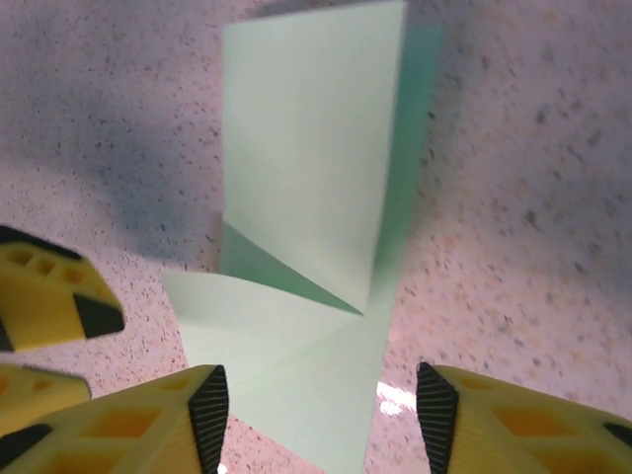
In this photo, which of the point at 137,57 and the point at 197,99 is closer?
the point at 197,99

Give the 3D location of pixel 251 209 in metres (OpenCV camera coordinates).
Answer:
(-0.032, -0.015, 0.188)

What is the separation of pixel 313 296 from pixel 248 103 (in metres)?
0.097

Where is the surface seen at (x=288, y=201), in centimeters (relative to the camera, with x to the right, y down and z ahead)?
(-1.3, -1.8, 17.5)

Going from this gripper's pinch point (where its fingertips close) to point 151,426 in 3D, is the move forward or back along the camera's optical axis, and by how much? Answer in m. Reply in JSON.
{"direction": "back", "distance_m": 0.029}

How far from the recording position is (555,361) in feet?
0.402

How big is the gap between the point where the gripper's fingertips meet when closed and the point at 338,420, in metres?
0.089

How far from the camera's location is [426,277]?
0.472 ft

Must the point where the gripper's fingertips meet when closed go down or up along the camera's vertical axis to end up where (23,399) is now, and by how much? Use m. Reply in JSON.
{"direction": "down", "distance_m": 0.019}

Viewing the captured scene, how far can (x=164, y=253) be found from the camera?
22.8 centimetres

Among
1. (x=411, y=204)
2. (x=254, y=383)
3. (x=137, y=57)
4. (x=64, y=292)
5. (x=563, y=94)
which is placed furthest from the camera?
(x=137, y=57)

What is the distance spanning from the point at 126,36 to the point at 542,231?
0.819 feet

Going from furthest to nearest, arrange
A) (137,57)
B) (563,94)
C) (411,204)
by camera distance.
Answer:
1. (137,57)
2. (411,204)
3. (563,94)

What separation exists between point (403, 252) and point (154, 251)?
156 mm

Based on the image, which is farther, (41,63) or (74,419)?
(41,63)

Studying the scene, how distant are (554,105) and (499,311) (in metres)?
0.068

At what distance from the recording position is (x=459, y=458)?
0.068 m

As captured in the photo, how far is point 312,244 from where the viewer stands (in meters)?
0.170

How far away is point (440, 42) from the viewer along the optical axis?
134 millimetres

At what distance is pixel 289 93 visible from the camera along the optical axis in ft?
0.560

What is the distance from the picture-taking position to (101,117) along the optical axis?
25.4cm

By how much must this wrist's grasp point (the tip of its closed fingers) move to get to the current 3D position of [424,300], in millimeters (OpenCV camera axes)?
(39, -12, 52)

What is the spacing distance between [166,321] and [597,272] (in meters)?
0.214

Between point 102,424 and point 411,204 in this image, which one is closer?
point 102,424

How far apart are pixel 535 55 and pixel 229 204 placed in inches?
5.57

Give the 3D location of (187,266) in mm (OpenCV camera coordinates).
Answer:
(-73, 14, 217)

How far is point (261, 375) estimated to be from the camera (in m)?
0.193
